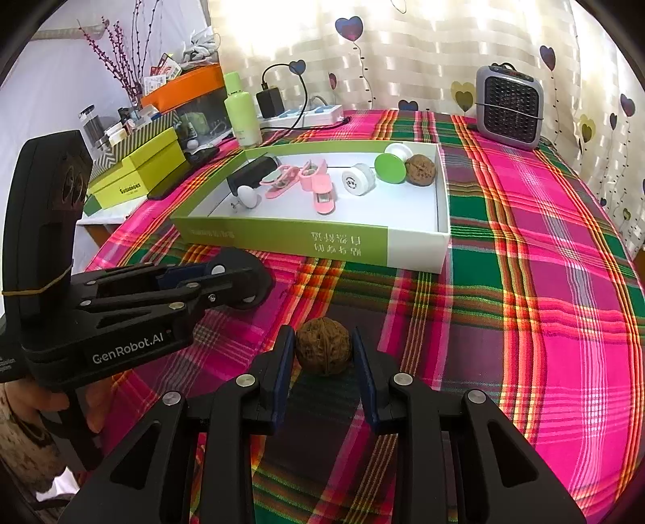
1. What distance separates point x=274, y=336 from the camera? A rough figure will do. Spell it out.
One hundred forty-seven millimetres
2. Checking: how far is point x=394, y=173 from point x=274, y=336? A rough figure will do. Spell it out.
One hundred eighty-two millimetres
3. distance camera point x=394, y=173
A rough figure will do. Spell it out.
Two hundred eighteen millimetres
4. Does point x=245, y=329 lie farther from the camera than point x=375, y=161?
No
